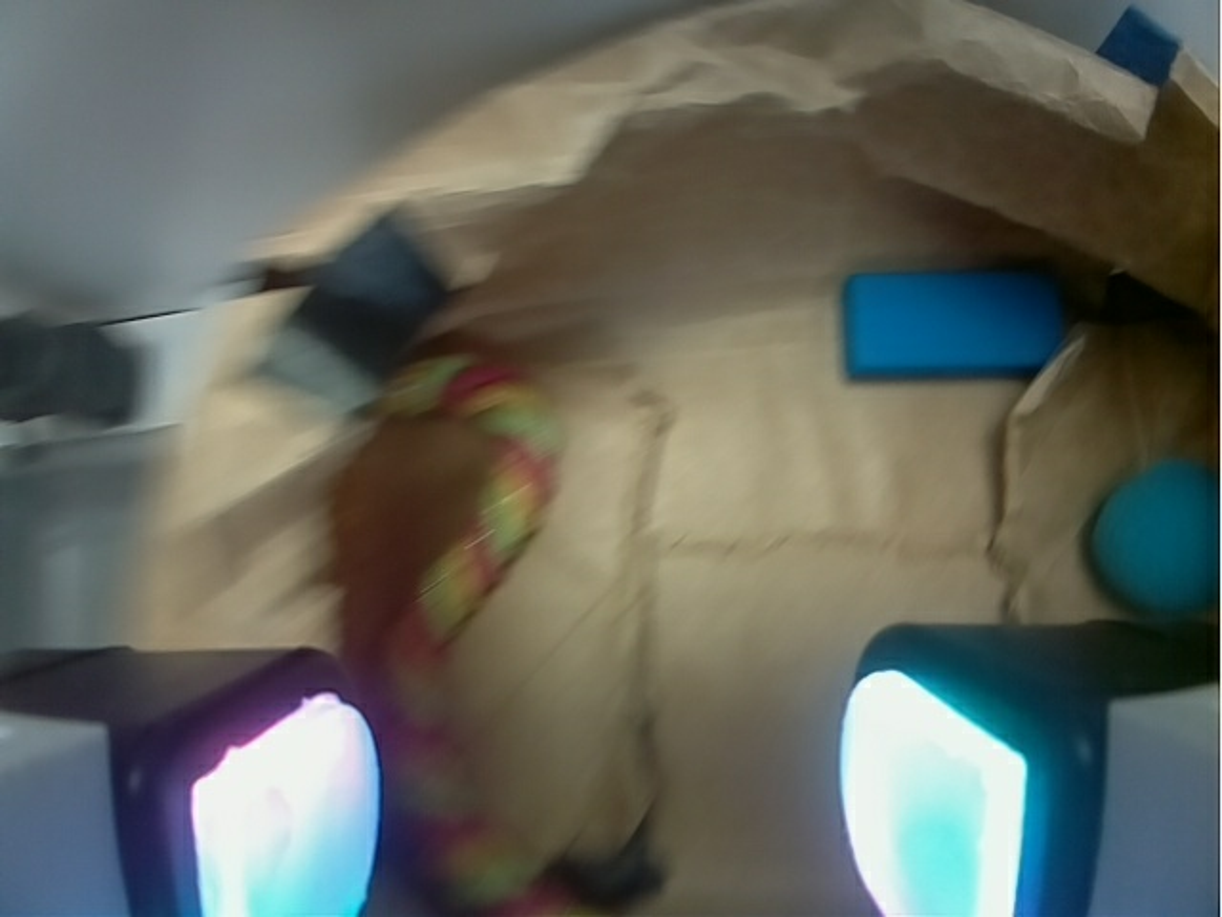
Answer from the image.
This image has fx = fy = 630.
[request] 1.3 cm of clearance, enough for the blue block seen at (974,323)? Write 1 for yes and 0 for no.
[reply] 0
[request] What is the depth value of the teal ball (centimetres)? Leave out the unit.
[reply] 15.4
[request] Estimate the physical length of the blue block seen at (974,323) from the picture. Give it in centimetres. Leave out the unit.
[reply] 6.4
